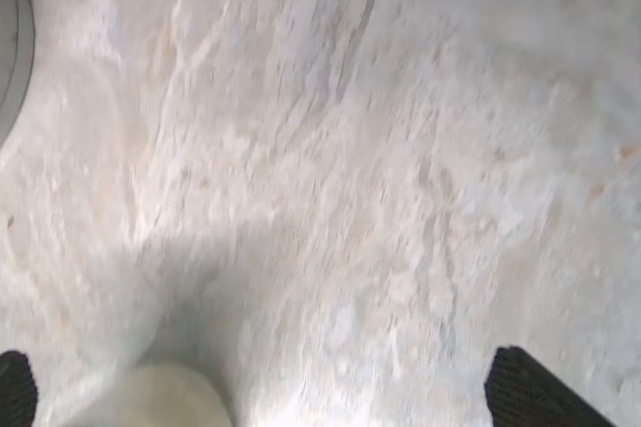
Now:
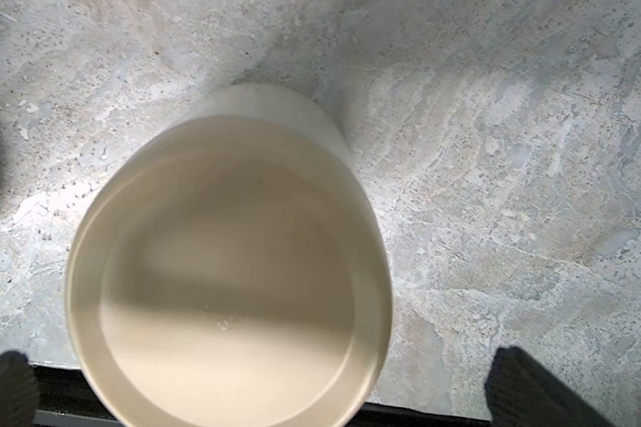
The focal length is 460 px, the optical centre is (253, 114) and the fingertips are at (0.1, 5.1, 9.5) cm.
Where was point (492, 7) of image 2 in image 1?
[304, 257]
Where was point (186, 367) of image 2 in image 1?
out of view
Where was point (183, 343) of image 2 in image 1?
out of view
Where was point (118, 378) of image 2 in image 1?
out of view
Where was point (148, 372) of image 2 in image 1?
out of view
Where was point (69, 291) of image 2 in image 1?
out of view
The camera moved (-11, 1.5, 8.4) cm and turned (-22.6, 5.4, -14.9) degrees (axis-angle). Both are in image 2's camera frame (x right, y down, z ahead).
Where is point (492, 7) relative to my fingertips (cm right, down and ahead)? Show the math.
Match in image 1: (304, 257)
Lens distortion: small
Corrected for the turn = (304, 257) rotated by (22.6, -5.4, 14.9) degrees = (246, 75)
Parallax in x = 246 − 492 = -246 px
Pixels from centre = 246 − 253 = -7 px
Depth = (focal length × move right − pixels from centre × move ahead) / parallax = (460 × (-11) − (-7) × 8.4) / (-246) = (-5060 − (-58.8)) / (-246) = -5001.2 / (-246) = 20.3 cm
Right of the camera ≈ 10.5 cm
Down from the camera ≈ -4.4 cm
Offset = (right, down, depth) − fingertips = (10.5, -4.4, 20.3) − (0.1, 5.1, 9.5) = (10.4, -9.5, 10.8) cm
If I closed now, would that point be between the fingertips? no
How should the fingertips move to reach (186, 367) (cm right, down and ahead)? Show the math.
Match in image 1: out of view, so can't triangulate
Depth by eye ≈ 11.3 cm
Right of the camera ≈ -1.6 cm
Down from the camera ≈ 5.8 cm
Offset = (right, down, depth) − fingertips = (-1.6, 5.8, 11.3) − (0.1, 5.1, 9.5) = (-1.7, 0.7, 1.8) cm
If I closed now, would that point be between the fingertips? maybe
